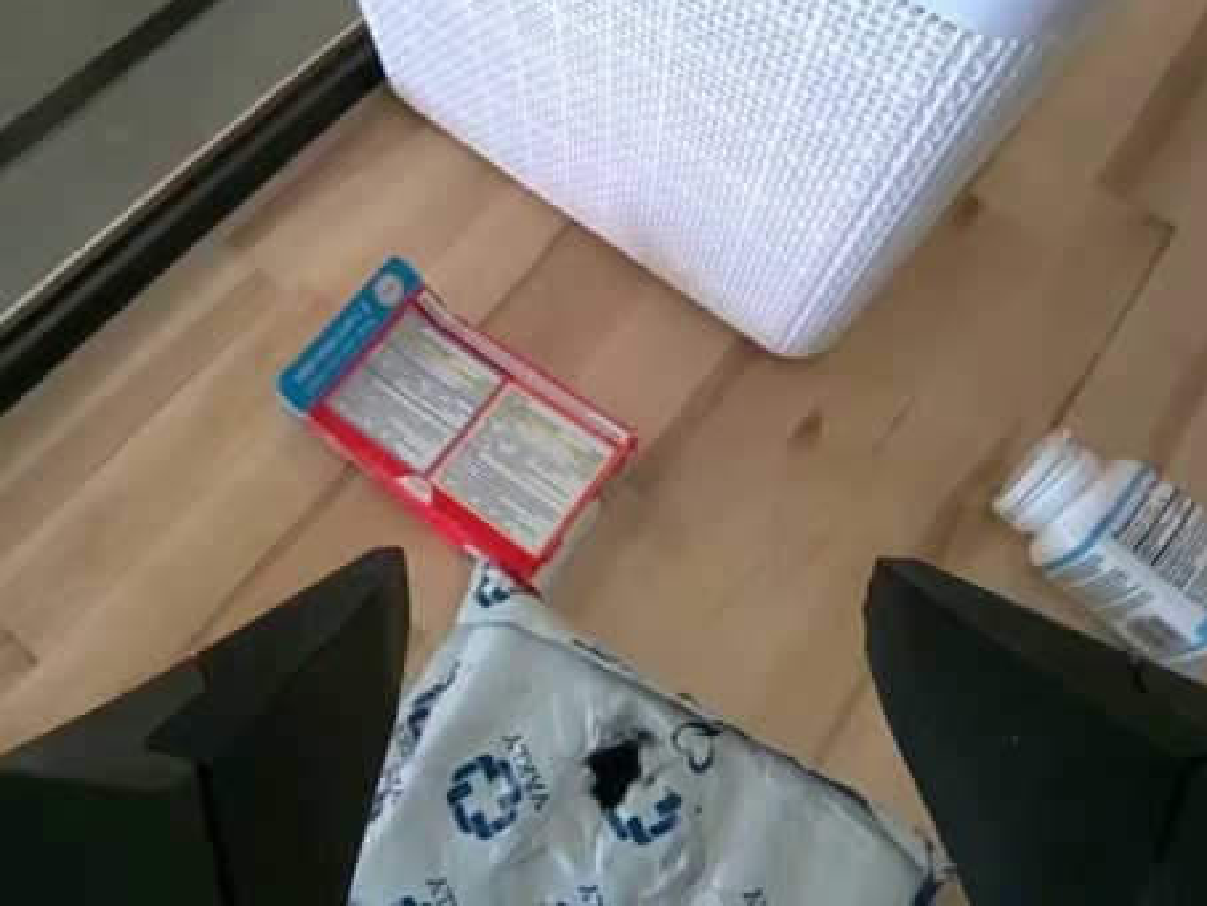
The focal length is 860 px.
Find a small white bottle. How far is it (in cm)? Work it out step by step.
Location: (1152, 561)
Edges: (1085, 606), (1170, 487)
Apparent size = sqrt((1170 - 1085)^2 + (606 - 487)^2) = 146 px
Real size ≈ 5.3 cm
Depth = focal length * real size / apparent size = 860 * 5.3 / 146 = 31.2 cm
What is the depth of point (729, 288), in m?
0.35
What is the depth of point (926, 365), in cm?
38.4
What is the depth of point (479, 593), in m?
0.31
